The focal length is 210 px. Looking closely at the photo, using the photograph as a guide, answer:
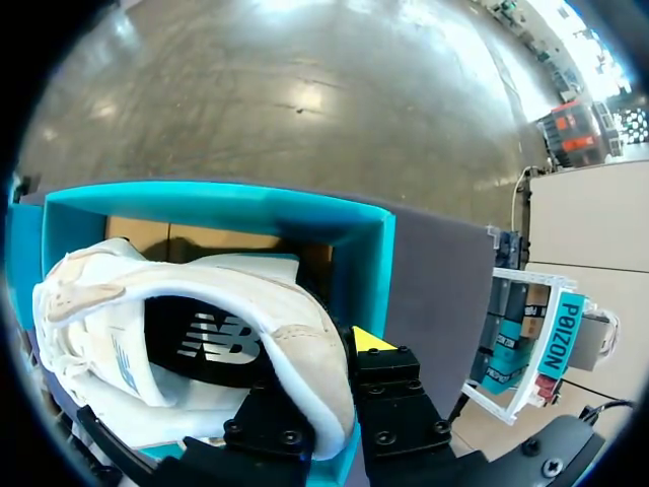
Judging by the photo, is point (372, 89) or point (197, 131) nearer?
point (197, 131)

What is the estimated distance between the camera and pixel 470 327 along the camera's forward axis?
331 millimetres

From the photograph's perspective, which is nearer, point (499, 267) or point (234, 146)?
point (234, 146)

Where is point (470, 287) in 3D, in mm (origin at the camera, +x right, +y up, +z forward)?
(233, -68, 324)

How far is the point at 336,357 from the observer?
7.1cm

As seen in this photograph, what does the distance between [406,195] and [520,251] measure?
855 mm

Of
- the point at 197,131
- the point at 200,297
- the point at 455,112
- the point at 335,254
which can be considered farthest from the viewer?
the point at 455,112

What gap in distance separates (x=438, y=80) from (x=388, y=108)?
0.782 m

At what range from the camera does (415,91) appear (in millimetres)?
1196

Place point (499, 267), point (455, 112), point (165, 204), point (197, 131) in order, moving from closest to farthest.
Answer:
point (165, 204), point (197, 131), point (499, 267), point (455, 112)

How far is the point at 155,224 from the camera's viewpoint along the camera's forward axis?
197mm

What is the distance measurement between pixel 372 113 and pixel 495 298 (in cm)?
133.7

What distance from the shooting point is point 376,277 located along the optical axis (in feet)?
0.409

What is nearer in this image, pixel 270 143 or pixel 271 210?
pixel 271 210

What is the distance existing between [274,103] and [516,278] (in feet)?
5.413

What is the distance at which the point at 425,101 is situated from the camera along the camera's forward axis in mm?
1216

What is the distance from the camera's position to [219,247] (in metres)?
0.222

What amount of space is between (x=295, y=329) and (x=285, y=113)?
4.029 ft

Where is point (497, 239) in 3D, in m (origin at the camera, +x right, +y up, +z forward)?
(0.315, 0.019, 0.340)

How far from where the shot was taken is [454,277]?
31.4 cm

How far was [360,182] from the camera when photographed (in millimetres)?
1087

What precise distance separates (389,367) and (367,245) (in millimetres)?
88

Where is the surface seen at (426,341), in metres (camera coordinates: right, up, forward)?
(0.143, -0.150, 0.306)
